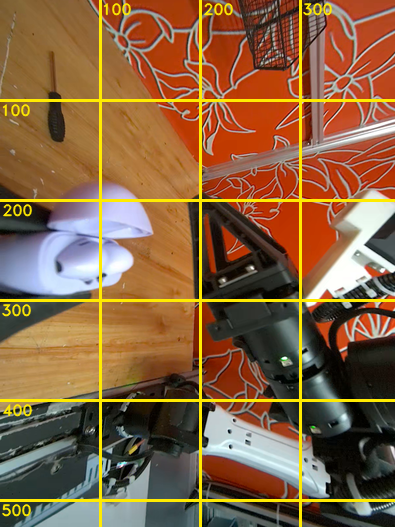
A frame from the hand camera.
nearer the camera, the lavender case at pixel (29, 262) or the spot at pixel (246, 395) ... lavender case at pixel (29, 262)
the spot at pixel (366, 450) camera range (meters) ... 0.170
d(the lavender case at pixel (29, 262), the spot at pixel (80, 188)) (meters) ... 0.026
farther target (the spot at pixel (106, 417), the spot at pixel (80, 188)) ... spot at pixel (106, 417)
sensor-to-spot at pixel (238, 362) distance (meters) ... 0.665
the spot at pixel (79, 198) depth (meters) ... 0.068
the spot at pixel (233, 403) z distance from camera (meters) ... 0.639
